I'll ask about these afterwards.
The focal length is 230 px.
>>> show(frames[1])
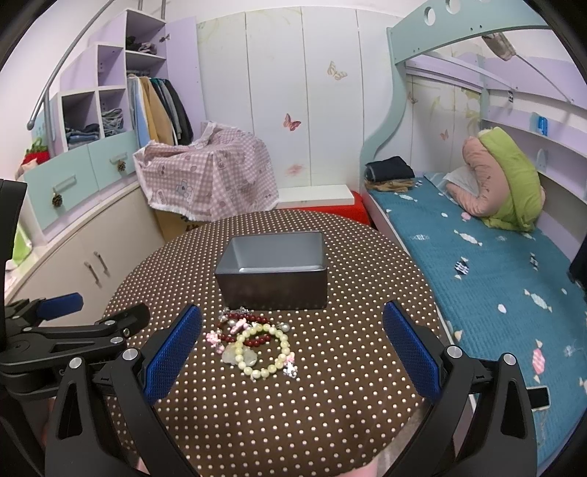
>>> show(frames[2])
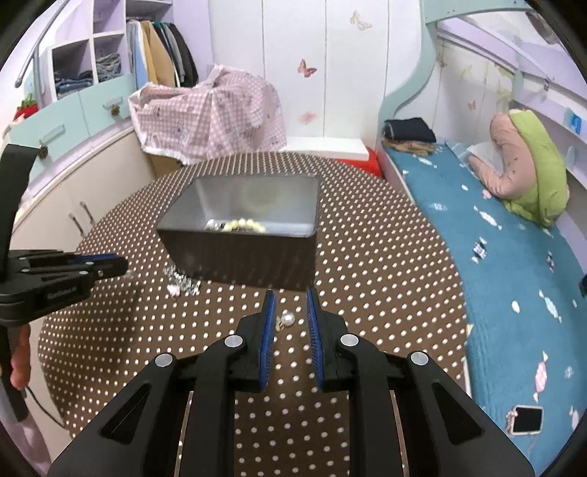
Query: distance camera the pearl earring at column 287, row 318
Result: ~0.19 metres
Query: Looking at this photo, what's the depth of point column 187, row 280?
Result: ~0.22 metres
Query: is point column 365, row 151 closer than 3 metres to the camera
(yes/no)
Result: Yes
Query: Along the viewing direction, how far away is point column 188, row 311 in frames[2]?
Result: ~0.19 metres
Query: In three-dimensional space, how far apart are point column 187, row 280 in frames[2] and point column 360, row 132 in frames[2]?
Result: ~1.58 metres
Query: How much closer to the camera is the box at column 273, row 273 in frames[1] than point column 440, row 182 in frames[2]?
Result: 0.65 metres
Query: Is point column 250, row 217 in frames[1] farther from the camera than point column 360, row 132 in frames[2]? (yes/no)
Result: No
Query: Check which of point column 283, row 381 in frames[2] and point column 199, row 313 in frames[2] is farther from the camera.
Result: Point column 199, row 313 in frames[2]
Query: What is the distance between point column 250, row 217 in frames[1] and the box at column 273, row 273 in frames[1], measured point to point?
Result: ~0.33 metres
